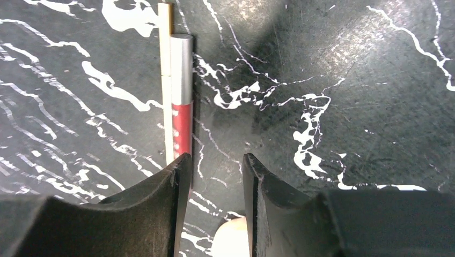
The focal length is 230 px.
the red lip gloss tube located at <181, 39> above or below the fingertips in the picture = Above.
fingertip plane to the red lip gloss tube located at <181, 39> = 3.7 centimetres.
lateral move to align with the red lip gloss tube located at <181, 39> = 1.7 centimetres left.
